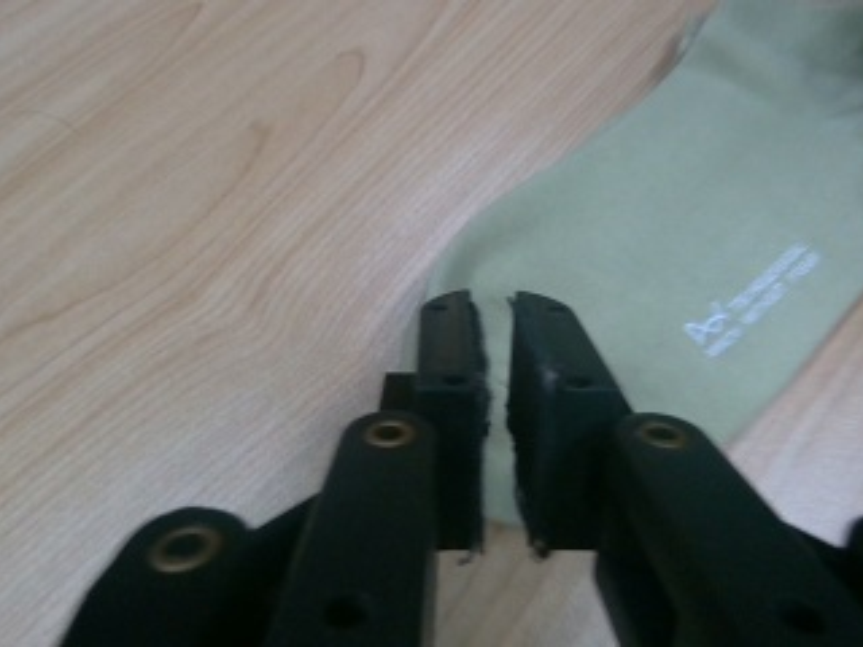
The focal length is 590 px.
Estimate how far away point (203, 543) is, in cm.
6.2
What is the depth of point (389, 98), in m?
0.187
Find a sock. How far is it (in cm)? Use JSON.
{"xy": [813, 146], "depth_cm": 16.3}
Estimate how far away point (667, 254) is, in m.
0.145
